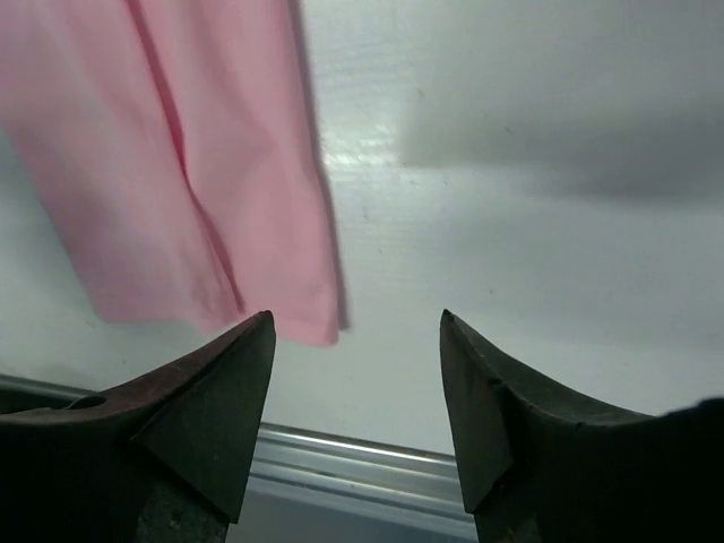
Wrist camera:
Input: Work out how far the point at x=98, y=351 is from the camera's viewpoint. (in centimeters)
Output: 36.8 cm
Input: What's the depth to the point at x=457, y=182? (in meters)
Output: 0.199 m
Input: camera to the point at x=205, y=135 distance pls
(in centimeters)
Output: 22.6 cm
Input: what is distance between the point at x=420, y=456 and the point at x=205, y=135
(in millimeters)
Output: 248 mm
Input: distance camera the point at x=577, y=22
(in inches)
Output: 6.1 in
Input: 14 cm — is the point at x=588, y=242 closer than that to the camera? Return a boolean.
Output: false
